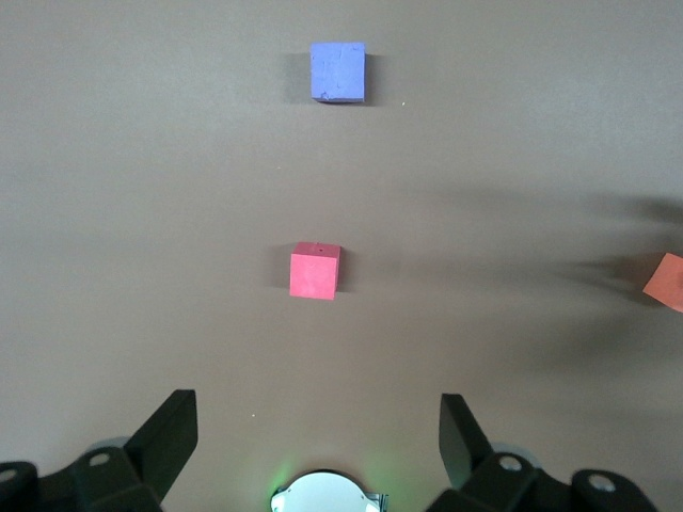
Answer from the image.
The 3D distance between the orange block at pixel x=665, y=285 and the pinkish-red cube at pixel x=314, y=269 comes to 46.9 centimeters.
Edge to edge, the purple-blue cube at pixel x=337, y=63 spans 5.9 centimeters.
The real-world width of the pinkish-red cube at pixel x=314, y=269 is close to 6.1 centimeters.
